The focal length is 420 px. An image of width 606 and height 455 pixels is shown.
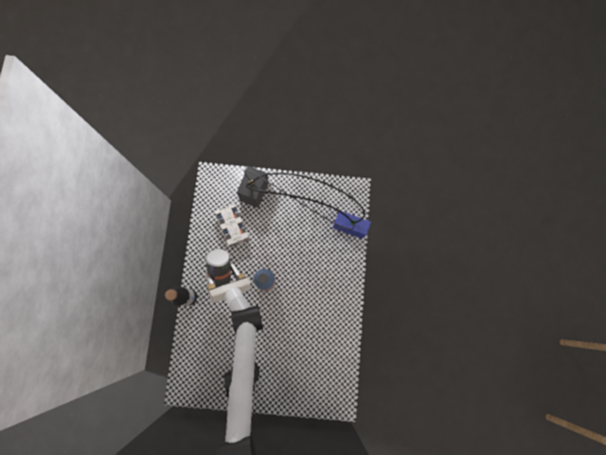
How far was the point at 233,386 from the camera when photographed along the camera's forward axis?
40.55 inches

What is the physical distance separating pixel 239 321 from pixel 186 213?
1218mm

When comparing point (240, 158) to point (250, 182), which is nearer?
point (250, 182)

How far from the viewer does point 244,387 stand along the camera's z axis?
102.2 centimetres

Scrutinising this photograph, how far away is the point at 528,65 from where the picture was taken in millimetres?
2466

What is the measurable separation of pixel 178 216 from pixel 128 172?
0.592 metres

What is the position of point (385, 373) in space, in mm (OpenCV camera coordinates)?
(417, 737, 2105)

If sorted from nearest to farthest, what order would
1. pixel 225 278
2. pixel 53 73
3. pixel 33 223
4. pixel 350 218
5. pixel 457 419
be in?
1. pixel 33 223
2. pixel 225 278
3. pixel 350 218
4. pixel 457 419
5. pixel 53 73

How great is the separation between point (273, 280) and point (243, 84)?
1.451 metres

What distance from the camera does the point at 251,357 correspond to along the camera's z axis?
3.554 ft

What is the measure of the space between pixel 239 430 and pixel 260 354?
46.9 centimetres

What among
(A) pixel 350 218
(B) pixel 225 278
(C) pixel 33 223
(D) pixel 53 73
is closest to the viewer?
(C) pixel 33 223

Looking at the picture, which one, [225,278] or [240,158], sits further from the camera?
[240,158]

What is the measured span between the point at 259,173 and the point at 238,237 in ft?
0.751

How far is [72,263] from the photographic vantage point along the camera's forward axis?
1297 mm

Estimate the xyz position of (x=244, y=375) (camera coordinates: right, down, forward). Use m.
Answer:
(-0.145, 0.369, 1.041)

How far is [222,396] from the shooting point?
54.72 inches

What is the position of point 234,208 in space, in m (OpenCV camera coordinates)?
(-0.238, -0.067, 1.450)

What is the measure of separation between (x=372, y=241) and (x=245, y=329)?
1.239 metres

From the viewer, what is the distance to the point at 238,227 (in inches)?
56.59

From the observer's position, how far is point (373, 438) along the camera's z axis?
2.046 m

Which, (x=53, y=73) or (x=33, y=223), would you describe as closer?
(x=33, y=223)

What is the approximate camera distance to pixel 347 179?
1.549 meters
